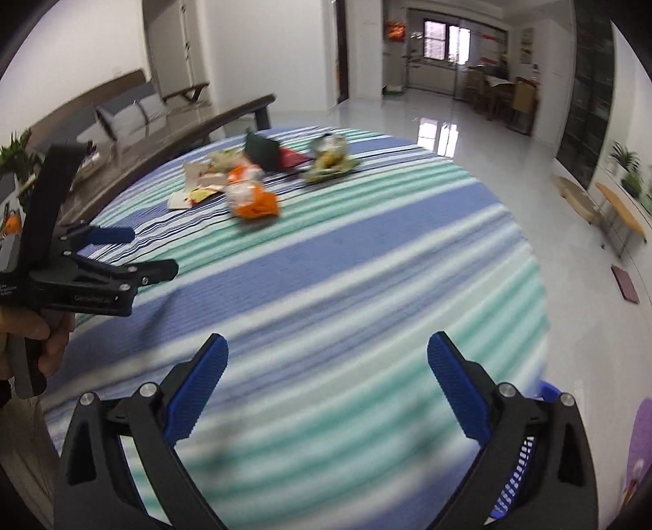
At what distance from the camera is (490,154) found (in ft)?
5.556

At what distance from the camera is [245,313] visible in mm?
176

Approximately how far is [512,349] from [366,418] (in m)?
0.117

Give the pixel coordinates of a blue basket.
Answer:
[518,469]

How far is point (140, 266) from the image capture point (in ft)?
0.508

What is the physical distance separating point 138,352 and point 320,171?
27.0cm

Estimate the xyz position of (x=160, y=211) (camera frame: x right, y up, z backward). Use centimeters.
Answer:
(-23.5, 8.3, -29.3)

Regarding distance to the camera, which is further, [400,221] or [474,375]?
[400,221]

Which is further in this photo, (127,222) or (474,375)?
(127,222)

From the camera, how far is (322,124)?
2058mm

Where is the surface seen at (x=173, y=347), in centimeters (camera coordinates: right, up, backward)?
(-11.3, -5.7, -15.5)

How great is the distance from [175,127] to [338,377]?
0.838 metres

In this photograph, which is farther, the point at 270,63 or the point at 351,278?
the point at 270,63

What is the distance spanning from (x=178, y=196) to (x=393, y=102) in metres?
3.686

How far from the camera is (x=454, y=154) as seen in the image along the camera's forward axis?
1.611 meters

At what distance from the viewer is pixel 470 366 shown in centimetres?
8.0

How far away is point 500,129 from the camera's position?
241.1cm

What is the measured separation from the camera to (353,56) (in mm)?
2580
